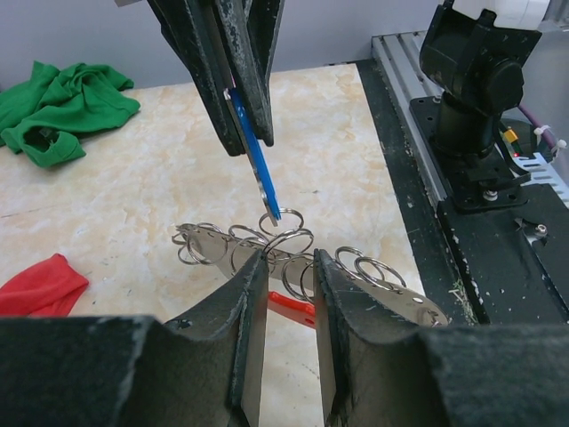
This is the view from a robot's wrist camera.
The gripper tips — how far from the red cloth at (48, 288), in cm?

28.2 centimeters.

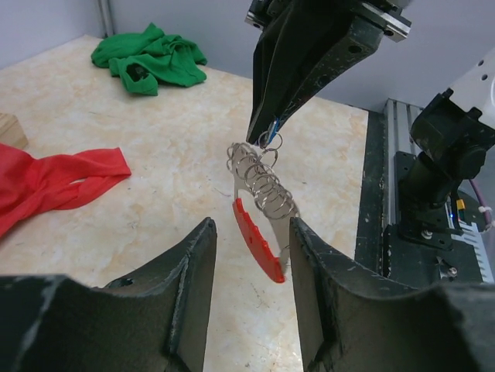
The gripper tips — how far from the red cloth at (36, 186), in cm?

34.4 centimeters.

